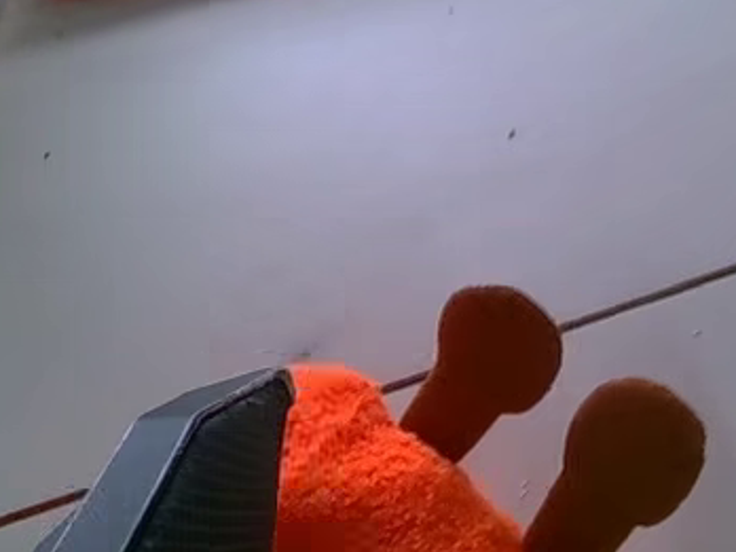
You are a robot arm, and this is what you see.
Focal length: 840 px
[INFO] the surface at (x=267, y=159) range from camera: 9.1in.
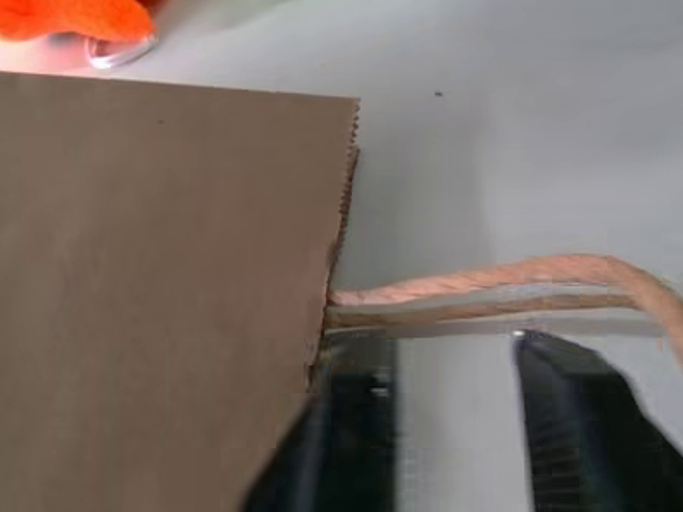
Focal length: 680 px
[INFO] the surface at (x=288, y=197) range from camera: 6.6in.
